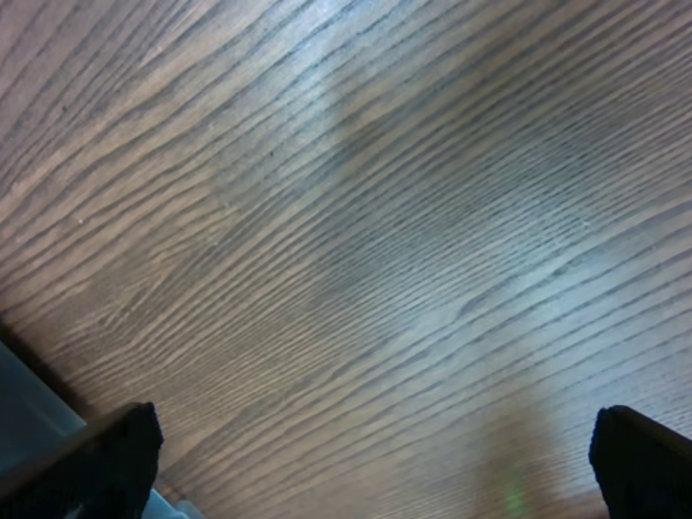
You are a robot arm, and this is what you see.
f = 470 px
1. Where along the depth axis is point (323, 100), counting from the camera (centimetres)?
18 cm.
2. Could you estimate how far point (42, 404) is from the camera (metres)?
0.28 m.
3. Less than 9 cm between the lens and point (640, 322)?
No.
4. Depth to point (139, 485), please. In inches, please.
4 in.
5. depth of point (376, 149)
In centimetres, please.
19 cm.
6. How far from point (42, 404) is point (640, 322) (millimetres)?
329 mm.
